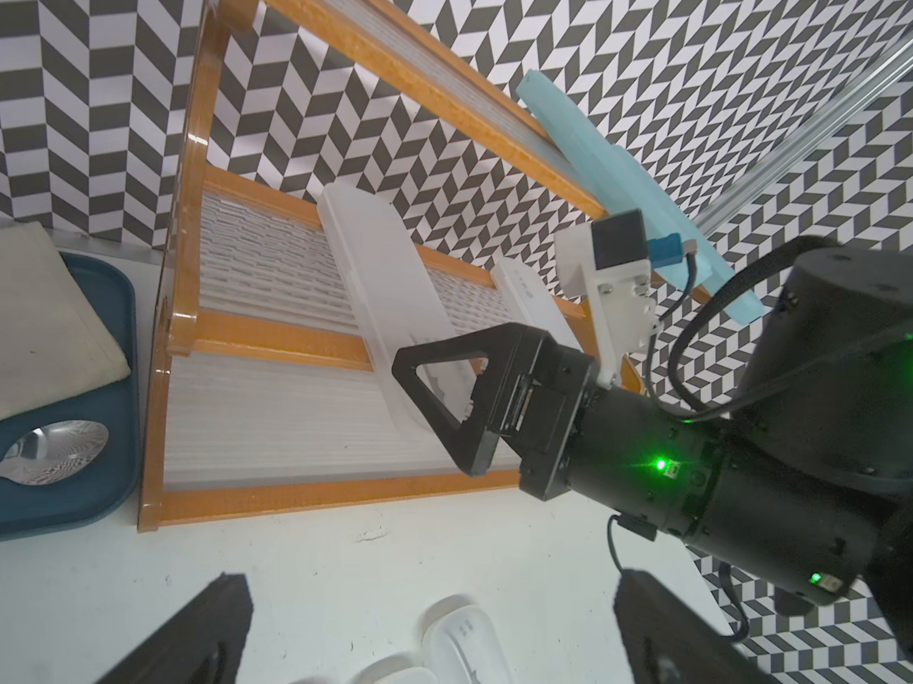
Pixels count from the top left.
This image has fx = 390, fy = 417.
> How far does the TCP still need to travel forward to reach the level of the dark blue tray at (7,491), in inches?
4.6in
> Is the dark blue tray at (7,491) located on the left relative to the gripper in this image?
Yes
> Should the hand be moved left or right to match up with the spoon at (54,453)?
Left
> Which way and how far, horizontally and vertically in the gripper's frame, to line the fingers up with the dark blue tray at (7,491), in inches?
Left 9.9in / down 3.4in
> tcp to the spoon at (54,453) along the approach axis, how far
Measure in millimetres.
136mm
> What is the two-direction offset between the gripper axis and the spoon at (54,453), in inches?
Left 9.1in / down 3.0in
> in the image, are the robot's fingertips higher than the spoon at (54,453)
No
